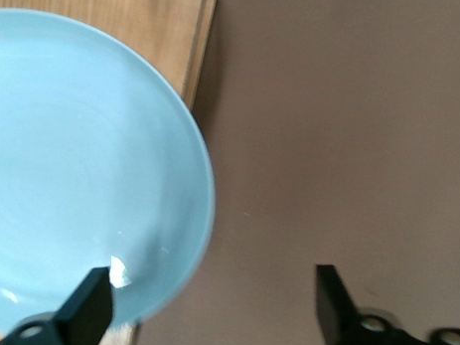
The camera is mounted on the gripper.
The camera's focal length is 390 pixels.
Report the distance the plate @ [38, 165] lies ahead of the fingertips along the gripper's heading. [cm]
about 4.4 centimetres

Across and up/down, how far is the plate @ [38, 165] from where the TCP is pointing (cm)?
left by 9.5 centimetres / up by 3.9 centimetres

